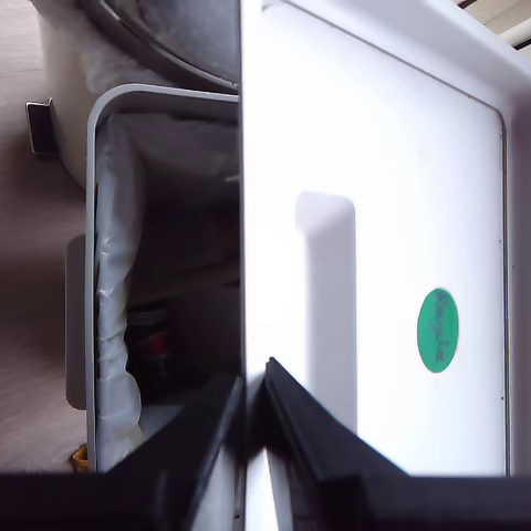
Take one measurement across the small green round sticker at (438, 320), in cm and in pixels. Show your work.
Physical span ≈ 3.6 cm
Opposite edges: (438, 288), (438, 372)
Apparent span = 372 - 288 = 84 px
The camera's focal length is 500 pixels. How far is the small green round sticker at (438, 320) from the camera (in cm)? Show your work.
Distance = focal length × physical span / apparent span = 500 × 3.6 / 84 = 21.4 cm
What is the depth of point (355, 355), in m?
0.176
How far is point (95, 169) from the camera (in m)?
0.260
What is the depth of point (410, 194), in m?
0.197
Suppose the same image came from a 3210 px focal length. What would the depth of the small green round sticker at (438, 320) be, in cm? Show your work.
Distance = focal length × physical span / apparent span = 3210 × 3.6 / 84 = 137.6 cm
